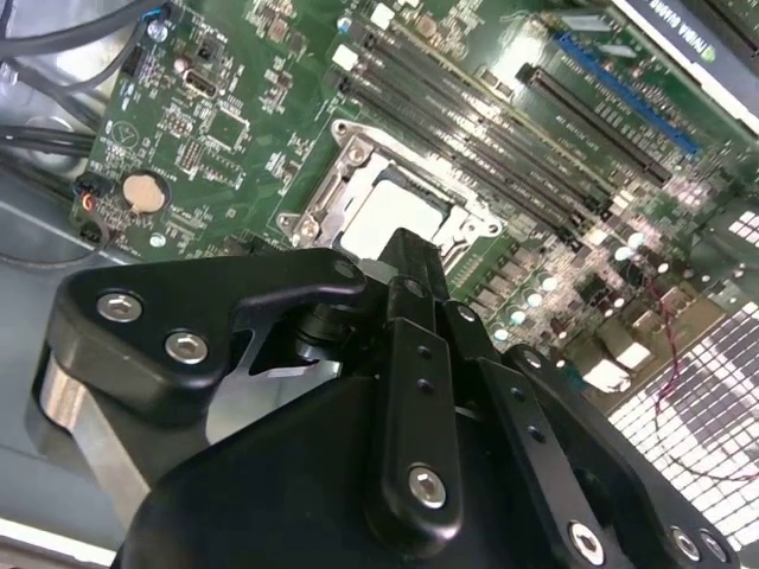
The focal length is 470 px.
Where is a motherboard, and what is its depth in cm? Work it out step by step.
Location: (523, 133)
Edge pixels: (122, 70), (710, 215)
Apparent size = sqrt((710 - 122)^2 + (215 - 70)^2) = 606 px
Real size: about 30.5 cm
Distance from the camera = focal length * real size / apparent size = 470 * 30.5 / 606 = 23.7 cm
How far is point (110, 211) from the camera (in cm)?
24.4
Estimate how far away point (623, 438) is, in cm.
10.0
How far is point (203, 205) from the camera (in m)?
0.243
